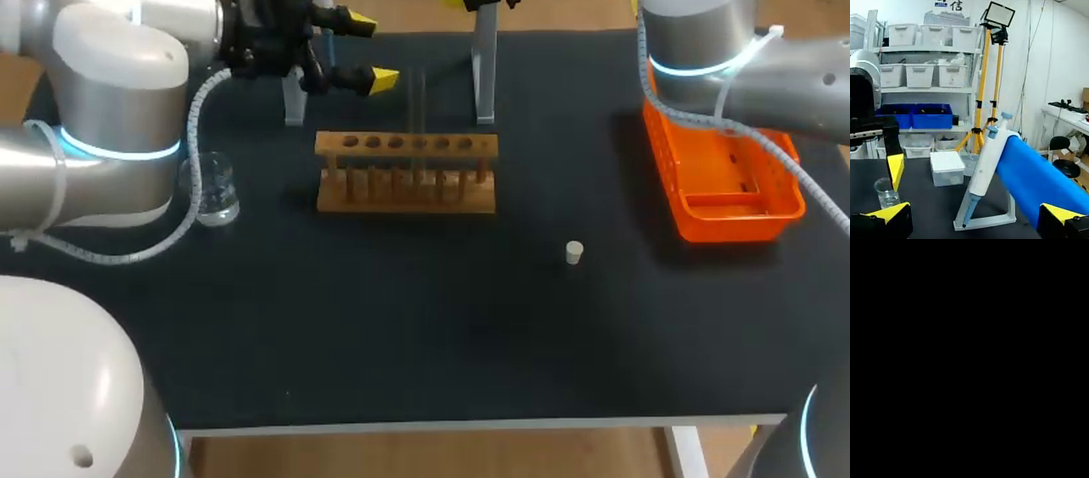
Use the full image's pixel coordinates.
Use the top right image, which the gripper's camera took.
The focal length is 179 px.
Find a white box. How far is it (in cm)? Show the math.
Position in the image: (948, 169)
Endpoints: (930, 168), (964, 168)
Apparent span = 964 - 930 = 34 px
Real span ≈ 10.9 cm
Distance from the camera = focal length · real span / apparent span = 179 · 10.9 / 34 = 57.4 cm
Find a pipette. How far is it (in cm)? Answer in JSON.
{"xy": [979, 181], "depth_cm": 29.0}
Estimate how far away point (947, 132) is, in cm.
232.3
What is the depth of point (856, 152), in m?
1.59
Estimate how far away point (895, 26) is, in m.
1.32
